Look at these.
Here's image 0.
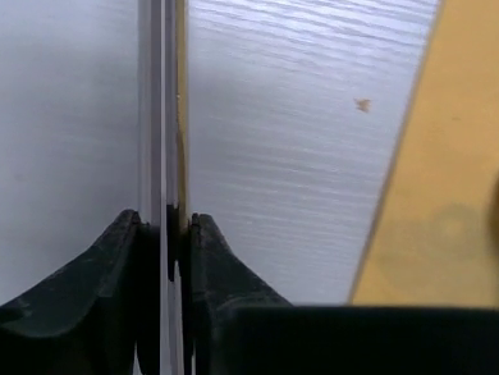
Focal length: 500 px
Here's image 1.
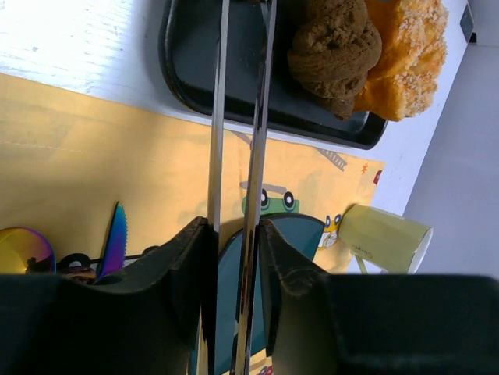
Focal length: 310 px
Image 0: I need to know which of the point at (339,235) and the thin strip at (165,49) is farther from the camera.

The point at (339,235)

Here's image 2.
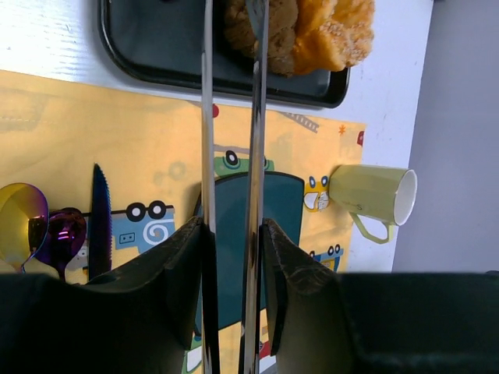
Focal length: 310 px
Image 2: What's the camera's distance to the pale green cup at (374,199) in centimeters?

43.3 centimeters

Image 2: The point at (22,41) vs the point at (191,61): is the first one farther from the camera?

No

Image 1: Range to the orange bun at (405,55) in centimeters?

24.4 centimeters

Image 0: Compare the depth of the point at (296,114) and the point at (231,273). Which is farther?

The point at (296,114)

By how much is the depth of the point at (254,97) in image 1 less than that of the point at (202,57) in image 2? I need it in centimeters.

4.6 centimeters

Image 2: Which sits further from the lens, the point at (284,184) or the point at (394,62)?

The point at (394,62)

